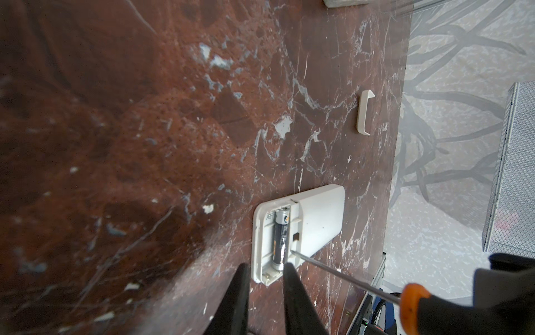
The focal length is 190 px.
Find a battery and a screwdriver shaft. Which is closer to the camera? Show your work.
Battery: pixel (281, 213), depth ≈ 13.4 cm
Screwdriver shaft: pixel (391, 298), depth ≈ 9.0 cm
Depths: 9.0 < 13.4
Closer: screwdriver shaft
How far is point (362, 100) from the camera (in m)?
0.257
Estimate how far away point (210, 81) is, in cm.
9.4
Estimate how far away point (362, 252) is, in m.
0.380
